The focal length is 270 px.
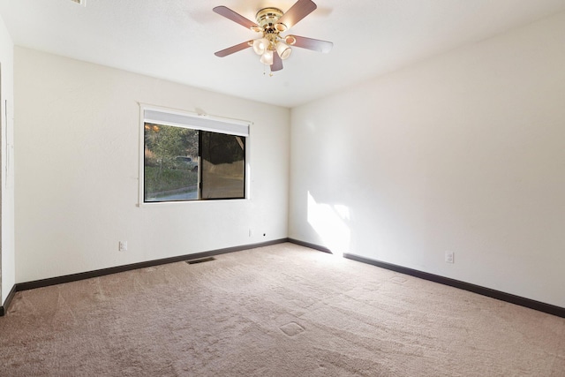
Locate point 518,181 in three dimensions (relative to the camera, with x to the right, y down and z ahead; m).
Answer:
(2.31, -0.07, 2.69)

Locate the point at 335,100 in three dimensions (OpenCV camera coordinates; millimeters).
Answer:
(859, -1444, 4488)

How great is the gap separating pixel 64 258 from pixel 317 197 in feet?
11.9

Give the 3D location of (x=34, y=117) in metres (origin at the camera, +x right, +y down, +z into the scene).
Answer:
(-2.74, -0.78, 3.04)

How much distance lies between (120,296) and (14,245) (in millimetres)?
1280

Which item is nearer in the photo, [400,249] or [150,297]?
[150,297]

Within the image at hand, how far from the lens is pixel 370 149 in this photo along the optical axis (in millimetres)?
3979

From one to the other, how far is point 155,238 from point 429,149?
3815 millimetres

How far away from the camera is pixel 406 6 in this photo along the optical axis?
229cm

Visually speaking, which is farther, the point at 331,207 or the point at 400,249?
the point at 331,207

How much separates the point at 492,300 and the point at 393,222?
1.30m

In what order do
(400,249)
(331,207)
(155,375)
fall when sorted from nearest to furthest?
(155,375) → (400,249) → (331,207)

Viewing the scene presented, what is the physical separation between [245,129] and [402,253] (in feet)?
10.4

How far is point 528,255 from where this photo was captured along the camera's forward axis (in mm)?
2637

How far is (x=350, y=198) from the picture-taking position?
4.26m

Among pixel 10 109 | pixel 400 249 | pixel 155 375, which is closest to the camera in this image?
pixel 155 375

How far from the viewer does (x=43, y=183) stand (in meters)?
3.09

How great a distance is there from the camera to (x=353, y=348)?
200 cm

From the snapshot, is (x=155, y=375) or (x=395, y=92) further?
(x=395, y=92)

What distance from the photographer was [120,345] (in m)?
2.02

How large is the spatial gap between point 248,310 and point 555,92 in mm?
3452

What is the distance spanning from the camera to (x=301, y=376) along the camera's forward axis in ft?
5.61

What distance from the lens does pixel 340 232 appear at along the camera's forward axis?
444 cm
